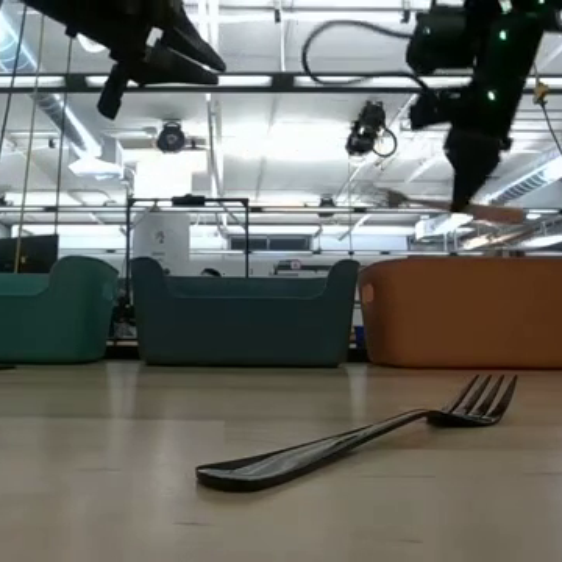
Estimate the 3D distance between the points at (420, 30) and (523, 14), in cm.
10.5
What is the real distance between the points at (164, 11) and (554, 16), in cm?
38.1
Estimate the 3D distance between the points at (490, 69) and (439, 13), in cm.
9.7
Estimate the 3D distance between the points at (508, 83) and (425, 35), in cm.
11.0
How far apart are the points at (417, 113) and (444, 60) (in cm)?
6.5
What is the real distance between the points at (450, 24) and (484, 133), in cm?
15.0
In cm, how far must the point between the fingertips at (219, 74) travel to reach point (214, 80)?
0.8
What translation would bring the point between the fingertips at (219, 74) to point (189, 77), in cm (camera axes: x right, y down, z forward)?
-2.9, 0.8, -1.3
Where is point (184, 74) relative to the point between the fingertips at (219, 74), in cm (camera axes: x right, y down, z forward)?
-3.3, 0.6, -1.4
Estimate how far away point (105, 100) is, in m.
0.506
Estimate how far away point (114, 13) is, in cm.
44.5
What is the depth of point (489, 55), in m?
0.538
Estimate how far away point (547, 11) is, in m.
0.506
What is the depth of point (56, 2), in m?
0.436
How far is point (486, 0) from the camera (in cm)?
53.7
